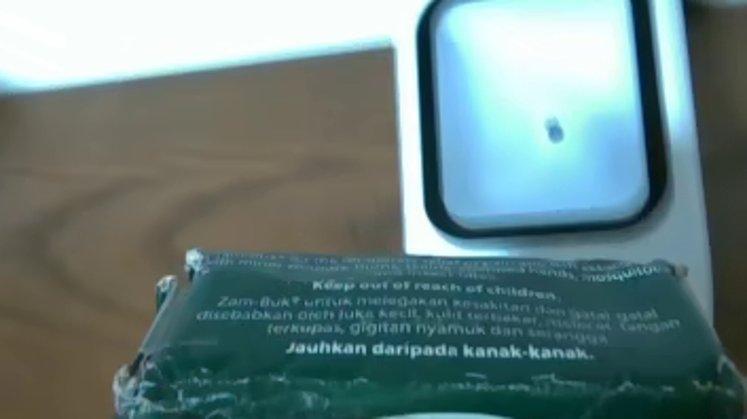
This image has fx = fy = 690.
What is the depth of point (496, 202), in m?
0.206
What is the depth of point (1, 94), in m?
0.432
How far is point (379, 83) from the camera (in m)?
0.331
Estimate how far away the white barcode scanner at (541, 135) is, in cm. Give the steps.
Real size ≈ 8.6 cm
Edges: (401, 143), (695, 127)
Size in the image = √((695 - 401)² + (143 - 127)²) = 294 px
Distance from the camera = focal length · real size / size in the image = 690 · 8.6 / 294 = 20.2 cm
